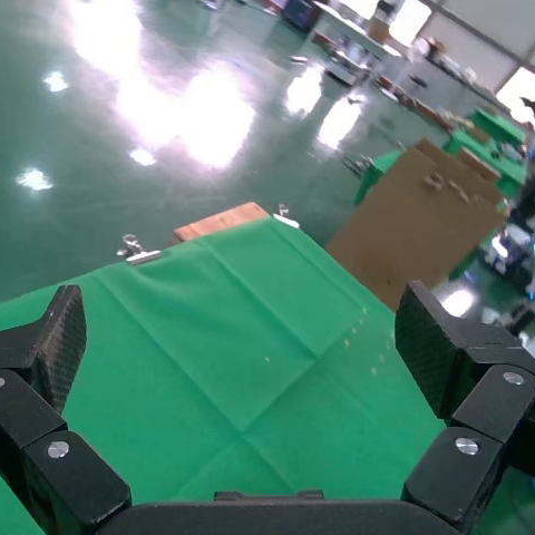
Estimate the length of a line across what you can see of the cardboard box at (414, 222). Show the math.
True span ≈ 40.8 cm
Edge pixels: (375, 186), (458, 262)
Apparent span = √((458 − 375)² + (262 − 186)²) = 113 px
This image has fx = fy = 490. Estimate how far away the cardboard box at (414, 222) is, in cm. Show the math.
Distance = focal length × true span / apparent span = 490 × 40.8 / 113 = 176.9 cm
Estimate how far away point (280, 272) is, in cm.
105.1
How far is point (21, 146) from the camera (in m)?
2.273
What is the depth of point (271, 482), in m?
0.658
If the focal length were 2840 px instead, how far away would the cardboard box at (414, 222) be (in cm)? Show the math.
Distance = focal length × true span / apparent span = 2840 × 40.8 / 113 = 1025.4 cm
